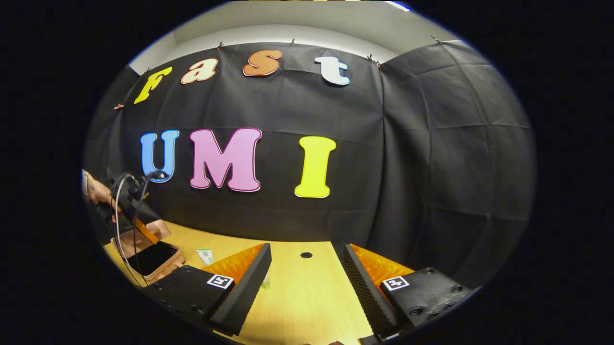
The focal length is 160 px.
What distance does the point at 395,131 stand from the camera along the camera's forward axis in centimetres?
66.8

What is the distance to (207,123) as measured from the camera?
23.15 inches

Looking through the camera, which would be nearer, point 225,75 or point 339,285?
point 339,285

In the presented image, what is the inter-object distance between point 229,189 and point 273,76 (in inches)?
26.49

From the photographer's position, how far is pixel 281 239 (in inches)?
28.08

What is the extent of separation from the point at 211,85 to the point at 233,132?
14.92 inches

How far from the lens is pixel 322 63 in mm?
642

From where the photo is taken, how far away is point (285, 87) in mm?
627

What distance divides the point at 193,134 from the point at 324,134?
25.68 inches

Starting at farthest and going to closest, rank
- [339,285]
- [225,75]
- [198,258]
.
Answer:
[225,75] → [198,258] → [339,285]

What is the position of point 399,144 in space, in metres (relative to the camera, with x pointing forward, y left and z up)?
(0.654, -0.456, 0.181)

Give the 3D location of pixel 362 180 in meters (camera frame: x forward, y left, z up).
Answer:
(0.722, -0.268, -0.023)

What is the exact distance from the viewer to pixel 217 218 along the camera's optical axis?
65.4cm

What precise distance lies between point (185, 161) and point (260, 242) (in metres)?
0.609

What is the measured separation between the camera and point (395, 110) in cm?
65.0

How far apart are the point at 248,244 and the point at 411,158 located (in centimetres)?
92.7

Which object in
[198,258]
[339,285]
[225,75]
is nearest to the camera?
[339,285]

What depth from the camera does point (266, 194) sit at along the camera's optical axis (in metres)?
0.662

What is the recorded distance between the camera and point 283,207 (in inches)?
26.79

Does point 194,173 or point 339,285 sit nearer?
point 339,285

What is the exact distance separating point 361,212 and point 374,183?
0.181 m

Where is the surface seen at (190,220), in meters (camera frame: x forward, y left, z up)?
(0.642, 0.662, -0.280)
